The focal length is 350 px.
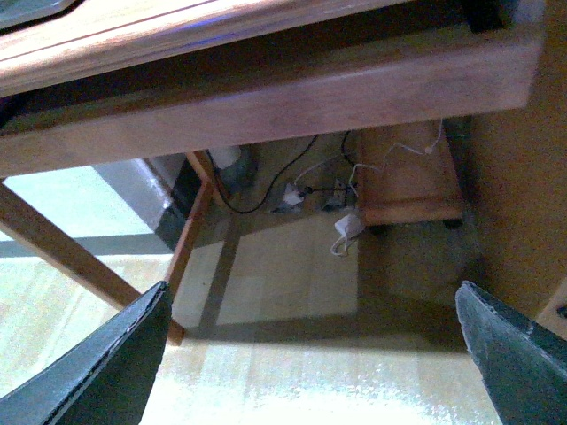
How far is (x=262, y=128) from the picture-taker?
272mm

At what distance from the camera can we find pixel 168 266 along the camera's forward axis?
3.427 ft

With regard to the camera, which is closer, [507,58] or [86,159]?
[507,58]

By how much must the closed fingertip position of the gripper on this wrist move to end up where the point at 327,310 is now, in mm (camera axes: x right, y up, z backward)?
(103, -217, -802)

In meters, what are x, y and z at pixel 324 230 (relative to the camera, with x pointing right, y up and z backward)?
(0.124, -0.042, -1.075)

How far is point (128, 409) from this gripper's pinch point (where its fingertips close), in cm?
5.3

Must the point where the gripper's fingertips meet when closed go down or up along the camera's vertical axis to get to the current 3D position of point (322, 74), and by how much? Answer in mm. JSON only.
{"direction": "up", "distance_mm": 116}

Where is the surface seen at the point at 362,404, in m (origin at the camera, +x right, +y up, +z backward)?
(0.169, -0.401, -0.749)

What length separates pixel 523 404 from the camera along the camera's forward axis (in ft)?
0.253

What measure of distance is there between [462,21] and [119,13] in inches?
8.96

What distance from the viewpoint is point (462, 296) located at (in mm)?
100

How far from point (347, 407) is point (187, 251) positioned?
0.646 m

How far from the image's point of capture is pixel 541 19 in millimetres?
196

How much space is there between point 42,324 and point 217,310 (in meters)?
0.630

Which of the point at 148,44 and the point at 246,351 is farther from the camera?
the point at 246,351

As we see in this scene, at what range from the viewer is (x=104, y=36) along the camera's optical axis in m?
0.226

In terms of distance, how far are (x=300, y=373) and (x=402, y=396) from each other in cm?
22.8

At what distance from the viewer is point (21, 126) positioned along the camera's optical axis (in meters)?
0.320

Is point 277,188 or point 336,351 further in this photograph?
point 277,188

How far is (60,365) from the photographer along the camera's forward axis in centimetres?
6.8

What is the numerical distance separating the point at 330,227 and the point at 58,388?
3.375ft

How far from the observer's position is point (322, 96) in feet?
0.796

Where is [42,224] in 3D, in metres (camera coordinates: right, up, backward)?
(-0.441, -0.014, -0.640)

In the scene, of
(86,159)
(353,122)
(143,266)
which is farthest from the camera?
(143,266)

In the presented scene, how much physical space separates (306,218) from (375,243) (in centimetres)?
24.9

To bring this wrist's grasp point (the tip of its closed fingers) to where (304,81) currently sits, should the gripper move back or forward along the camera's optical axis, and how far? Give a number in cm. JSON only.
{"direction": "forward", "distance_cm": 13.5}

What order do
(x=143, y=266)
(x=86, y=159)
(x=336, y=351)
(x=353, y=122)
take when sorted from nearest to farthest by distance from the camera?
(x=353, y=122), (x=86, y=159), (x=336, y=351), (x=143, y=266)
